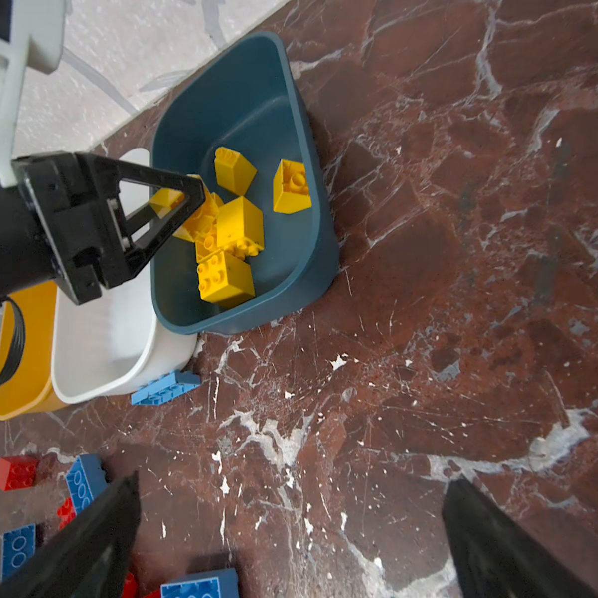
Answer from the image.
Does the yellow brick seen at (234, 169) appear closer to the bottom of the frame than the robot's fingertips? No.
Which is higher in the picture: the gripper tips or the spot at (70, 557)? The gripper tips are higher in the picture.
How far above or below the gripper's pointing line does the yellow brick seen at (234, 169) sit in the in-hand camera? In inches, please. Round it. Go 2 inches up.
